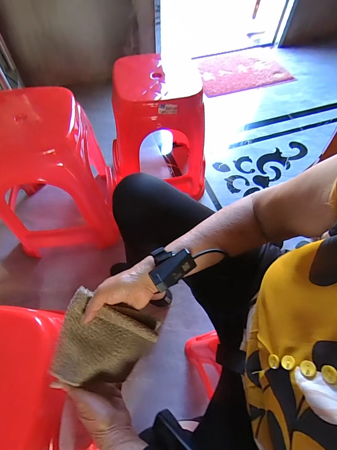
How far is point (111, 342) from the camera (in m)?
0.382
